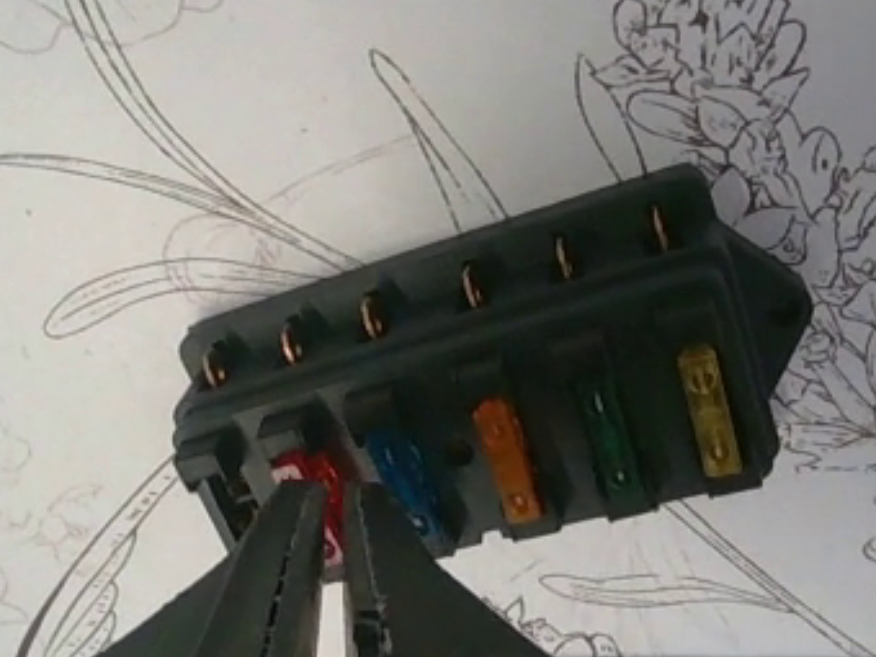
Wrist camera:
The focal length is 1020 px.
What forward distance along the tool axis separates the fingertips from the fuse box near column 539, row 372 in inches? -> That'd be 0.7 inches.
My fingers vs the fuse box: how far apart, left to right in inches? -> Roughly 1.4 inches to the right for the fuse box.
I'd like the distance from the camera to the blue fuse. (in inches) -> The depth is 6.2 inches.
How much do the fingers need to go left or right to get in line with the blue fuse in inches? -> About 0.5 inches to the right, I think.
